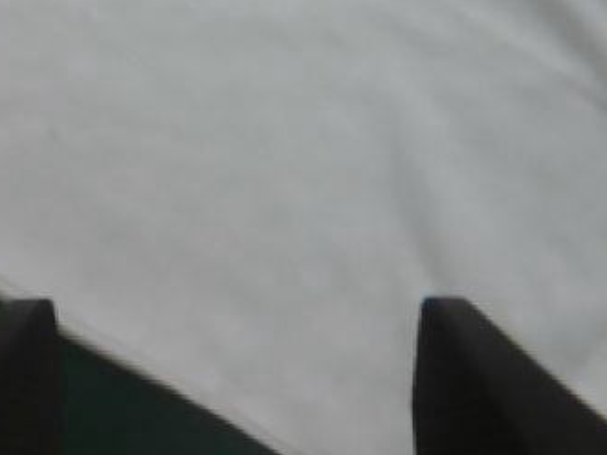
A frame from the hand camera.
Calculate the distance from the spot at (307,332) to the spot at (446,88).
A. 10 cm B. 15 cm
A
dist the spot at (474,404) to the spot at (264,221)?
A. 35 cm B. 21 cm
B
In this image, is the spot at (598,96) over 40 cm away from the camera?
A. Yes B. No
B
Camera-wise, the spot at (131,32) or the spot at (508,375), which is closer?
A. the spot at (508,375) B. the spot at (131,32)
A
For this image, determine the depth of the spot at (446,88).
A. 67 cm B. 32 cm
B
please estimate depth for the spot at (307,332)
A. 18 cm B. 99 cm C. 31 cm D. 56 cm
C
